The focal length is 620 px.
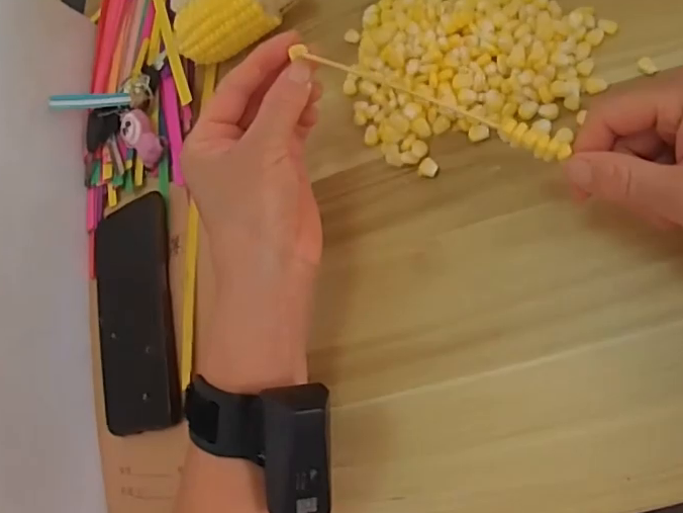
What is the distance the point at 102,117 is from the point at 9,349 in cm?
18.6

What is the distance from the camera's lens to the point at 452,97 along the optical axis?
0.345 meters

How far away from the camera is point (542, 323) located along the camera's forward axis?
1.021 ft

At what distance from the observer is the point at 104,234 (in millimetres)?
450

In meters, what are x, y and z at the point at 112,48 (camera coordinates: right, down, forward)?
(-0.201, -0.178, 0.486)

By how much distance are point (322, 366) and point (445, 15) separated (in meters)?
0.226

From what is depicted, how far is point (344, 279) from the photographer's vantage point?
0.371m

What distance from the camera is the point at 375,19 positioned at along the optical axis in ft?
1.270

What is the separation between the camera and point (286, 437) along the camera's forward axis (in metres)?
0.276

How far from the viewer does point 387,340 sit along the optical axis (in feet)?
1.146

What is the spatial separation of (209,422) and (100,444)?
0.167 metres

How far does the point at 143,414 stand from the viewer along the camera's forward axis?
1.303ft

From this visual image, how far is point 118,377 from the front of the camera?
41.3 centimetres

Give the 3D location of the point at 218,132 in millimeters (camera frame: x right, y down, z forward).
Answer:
(-68, -67, 328)

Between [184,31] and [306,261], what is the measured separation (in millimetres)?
211

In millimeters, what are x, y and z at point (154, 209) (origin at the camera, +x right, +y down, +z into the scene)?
(-132, -34, 421)

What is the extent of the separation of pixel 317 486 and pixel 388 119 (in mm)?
213

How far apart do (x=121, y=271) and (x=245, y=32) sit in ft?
0.615
